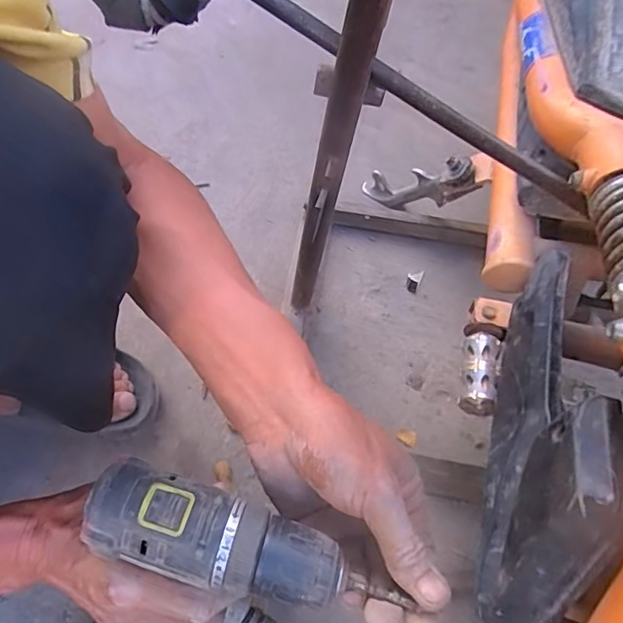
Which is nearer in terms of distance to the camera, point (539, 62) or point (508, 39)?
point (539, 62)

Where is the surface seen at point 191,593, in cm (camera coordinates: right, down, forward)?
(-7.2, 16.4, 28.4)

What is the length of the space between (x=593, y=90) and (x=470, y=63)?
0.57m

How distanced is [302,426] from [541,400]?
0.583 feet

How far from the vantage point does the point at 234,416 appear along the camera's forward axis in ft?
1.00

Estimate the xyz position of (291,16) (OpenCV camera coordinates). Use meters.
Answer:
(-0.016, -0.203, 0.342)

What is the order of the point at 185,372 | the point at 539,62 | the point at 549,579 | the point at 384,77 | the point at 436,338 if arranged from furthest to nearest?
the point at 436,338, the point at 185,372, the point at 539,62, the point at 384,77, the point at 549,579

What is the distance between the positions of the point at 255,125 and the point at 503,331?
52.1 centimetres

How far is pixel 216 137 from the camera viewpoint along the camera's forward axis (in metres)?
0.77

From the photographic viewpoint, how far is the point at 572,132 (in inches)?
16.80

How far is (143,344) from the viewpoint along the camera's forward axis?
1.912 feet

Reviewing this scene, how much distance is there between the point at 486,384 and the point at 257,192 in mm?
434

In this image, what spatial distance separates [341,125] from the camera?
37.7 centimetres

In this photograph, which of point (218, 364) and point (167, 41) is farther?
point (167, 41)

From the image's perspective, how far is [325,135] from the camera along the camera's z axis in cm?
39.1

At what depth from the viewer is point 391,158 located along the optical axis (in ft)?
2.50

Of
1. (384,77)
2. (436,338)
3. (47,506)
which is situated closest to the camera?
(47,506)

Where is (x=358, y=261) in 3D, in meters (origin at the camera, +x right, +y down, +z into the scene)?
(0.059, -0.069, 0.683)

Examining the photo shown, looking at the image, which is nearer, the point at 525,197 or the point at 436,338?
the point at 525,197

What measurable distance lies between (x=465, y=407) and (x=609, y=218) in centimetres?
18.3

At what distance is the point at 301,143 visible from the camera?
0.78m

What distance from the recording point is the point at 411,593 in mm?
267

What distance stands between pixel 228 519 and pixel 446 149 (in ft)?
2.19
